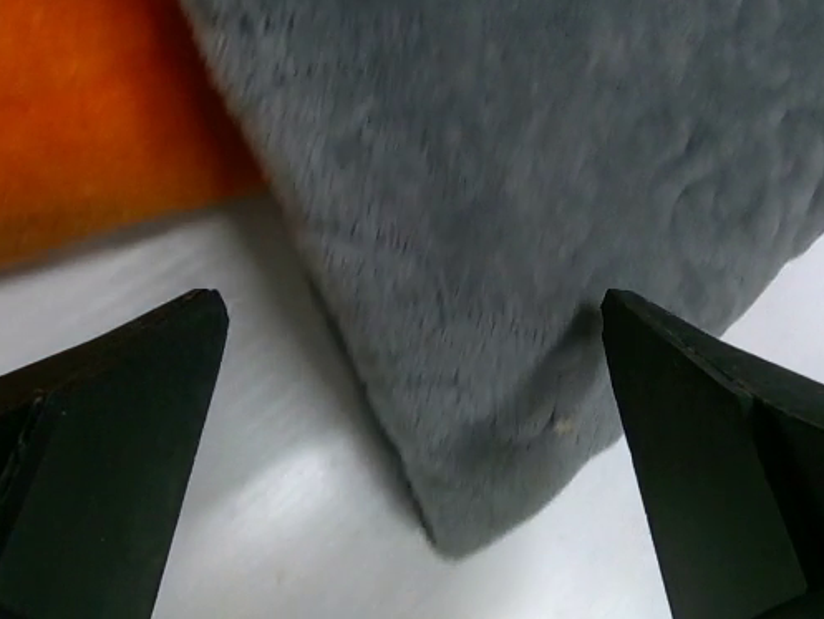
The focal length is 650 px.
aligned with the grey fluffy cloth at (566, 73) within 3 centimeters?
no
